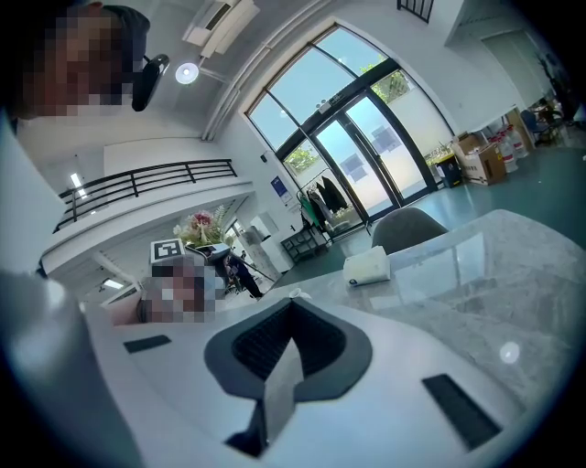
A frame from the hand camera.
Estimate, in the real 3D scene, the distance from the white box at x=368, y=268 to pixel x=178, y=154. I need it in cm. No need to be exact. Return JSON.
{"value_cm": 451}

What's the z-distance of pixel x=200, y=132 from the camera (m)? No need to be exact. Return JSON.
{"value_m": 3.28}

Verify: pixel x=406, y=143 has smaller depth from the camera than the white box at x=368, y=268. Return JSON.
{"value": false}

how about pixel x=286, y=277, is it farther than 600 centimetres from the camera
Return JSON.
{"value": false}

